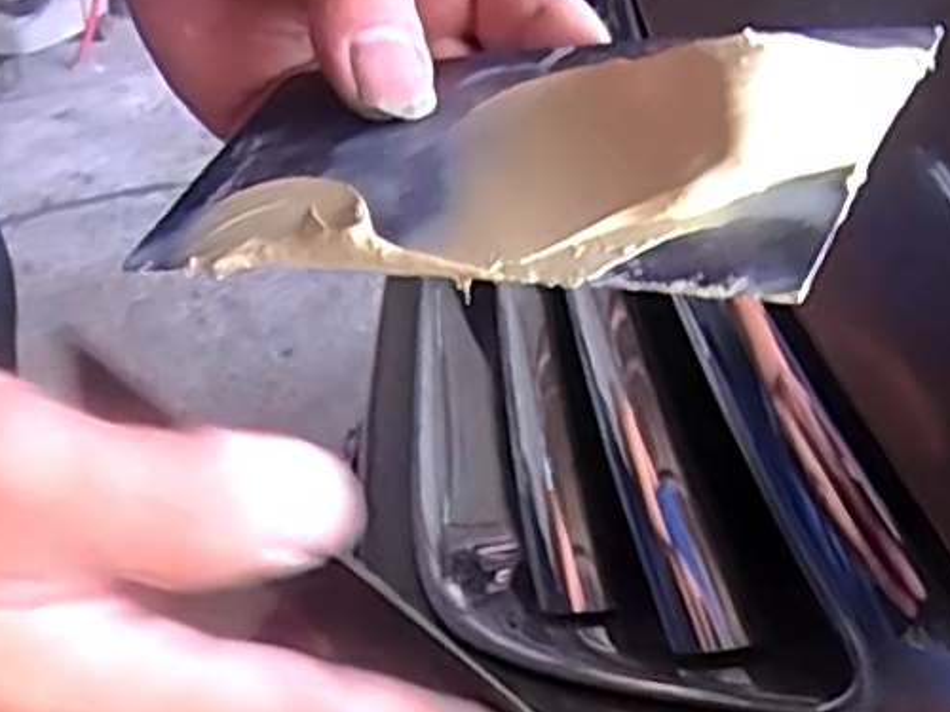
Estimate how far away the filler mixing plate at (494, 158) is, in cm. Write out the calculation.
Edges: (126, 265), (943, 31)
Physical span ≈ 15.5 cm
Apparent span = √((943 − 126)² + (265 − 31)²) = 850 px
Focal length ≈ 1140 px
Distance = focal length × physical span / apparent span = 1140 × 15.5 / 850 = 20.8 cm
